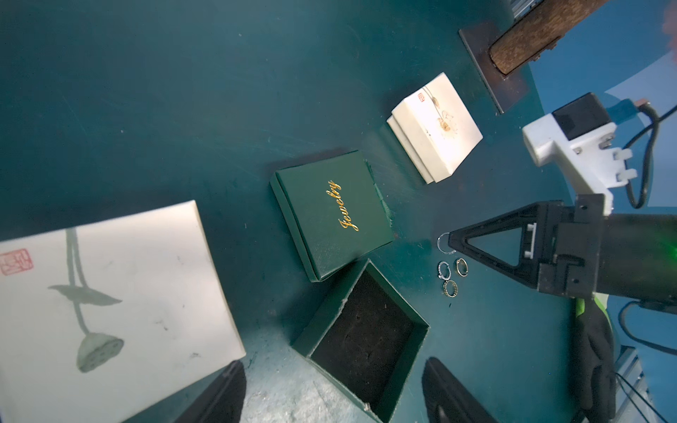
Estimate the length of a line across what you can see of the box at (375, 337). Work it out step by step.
Physical size ≈ 8.0 cm
Edges: (334, 383), (407, 302)
Size in the image = √((407 − 334)² + (383 − 302)²) = 109 px
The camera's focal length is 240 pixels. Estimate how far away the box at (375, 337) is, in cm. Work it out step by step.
Depth = focal length × physical size / size in the image = 240 × 8.0 / 109 = 17.6 cm
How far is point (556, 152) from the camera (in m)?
0.191
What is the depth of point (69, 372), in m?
0.098
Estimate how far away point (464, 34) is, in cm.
37.0
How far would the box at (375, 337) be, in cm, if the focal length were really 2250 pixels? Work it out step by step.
Depth = focal length × physical size / size in the image = 2250 × 8.0 / 109 = 165.1 cm
